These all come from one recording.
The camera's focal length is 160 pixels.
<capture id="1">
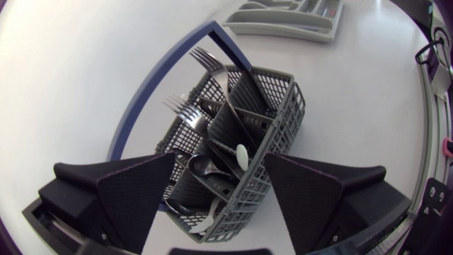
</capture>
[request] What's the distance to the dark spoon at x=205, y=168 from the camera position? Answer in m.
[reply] I'd estimate 0.195 m.
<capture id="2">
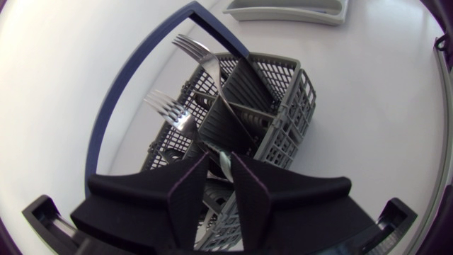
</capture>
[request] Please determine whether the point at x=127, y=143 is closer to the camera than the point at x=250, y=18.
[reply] No
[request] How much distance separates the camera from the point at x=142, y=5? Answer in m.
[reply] Roughly 0.497 m from the viewpoint.
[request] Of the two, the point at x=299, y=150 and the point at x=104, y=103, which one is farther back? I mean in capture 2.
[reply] The more distant is the point at x=299, y=150.
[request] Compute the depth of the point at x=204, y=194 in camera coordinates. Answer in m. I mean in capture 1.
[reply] Maybe 0.217 m.
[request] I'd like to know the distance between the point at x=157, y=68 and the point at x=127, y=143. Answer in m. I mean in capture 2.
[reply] About 0.346 m.
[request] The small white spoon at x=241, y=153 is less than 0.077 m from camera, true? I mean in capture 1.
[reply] No
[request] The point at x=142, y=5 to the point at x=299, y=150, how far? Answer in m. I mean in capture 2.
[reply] My estimate is 0.728 m.
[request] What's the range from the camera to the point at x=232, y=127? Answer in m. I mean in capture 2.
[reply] Maybe 0.194 m.
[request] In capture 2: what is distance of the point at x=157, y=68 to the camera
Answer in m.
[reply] Looks like 0.644 m.
